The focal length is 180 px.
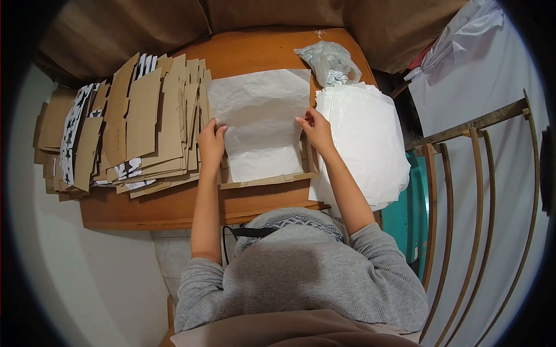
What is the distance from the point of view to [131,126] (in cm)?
35.7

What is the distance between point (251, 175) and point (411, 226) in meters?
0.811

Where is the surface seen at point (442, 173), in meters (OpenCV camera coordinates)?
(0.739, 0.010, 0.572)

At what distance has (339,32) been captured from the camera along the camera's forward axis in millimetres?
606

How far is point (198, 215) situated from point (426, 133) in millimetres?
989

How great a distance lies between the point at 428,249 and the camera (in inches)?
19.39

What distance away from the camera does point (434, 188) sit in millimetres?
502

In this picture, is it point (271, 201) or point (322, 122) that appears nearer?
point (322, 122)

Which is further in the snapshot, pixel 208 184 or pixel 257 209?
pixel 257 209

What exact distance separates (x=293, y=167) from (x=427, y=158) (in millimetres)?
521

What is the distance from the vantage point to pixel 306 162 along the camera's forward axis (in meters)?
0.542

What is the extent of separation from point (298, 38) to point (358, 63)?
0.265 m

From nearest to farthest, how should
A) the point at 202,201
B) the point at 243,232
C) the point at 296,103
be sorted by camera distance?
the point at 202,201, the point at 296,103, the point at 243,232

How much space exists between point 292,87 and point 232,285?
0.369m

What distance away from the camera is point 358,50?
23.73 inches

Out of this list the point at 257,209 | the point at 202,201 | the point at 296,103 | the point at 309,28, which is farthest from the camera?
the point at 309,28

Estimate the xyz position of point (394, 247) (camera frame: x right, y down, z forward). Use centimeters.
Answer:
(20.9, 14.2, 26.3)

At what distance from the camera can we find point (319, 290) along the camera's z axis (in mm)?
189

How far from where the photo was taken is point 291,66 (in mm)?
563

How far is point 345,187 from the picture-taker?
1.234ft

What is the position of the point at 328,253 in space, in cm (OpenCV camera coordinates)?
(6.8, 12.1, 23.8)

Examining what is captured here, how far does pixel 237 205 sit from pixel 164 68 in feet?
1.741
